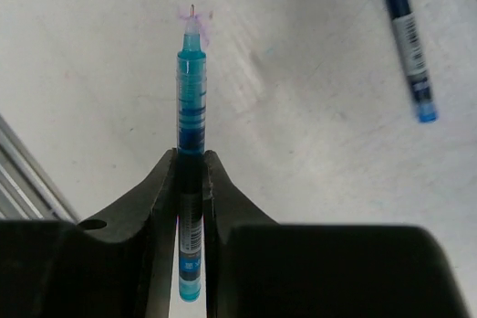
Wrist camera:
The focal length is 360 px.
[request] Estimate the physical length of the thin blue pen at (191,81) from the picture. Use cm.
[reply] 15.6 centimetres.
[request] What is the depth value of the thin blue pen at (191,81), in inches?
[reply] 4.5 inches.
